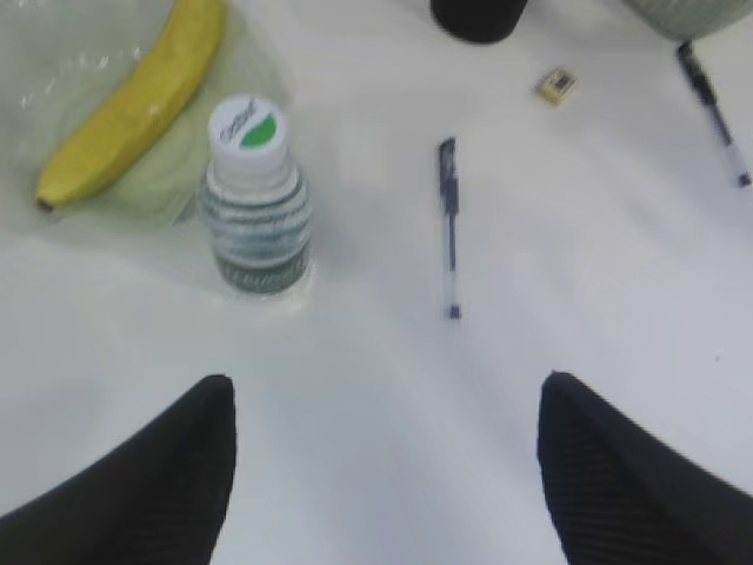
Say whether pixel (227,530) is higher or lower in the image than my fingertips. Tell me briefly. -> Pixel (227,530) is lower in the image.
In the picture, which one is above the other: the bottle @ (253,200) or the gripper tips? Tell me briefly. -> In the picture, the bottle @ (253,200) is above the gripper tips.
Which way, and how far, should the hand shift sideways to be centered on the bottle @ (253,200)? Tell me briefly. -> From here, 0.061 m to the left.
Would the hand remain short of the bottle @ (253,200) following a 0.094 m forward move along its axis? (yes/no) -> yes
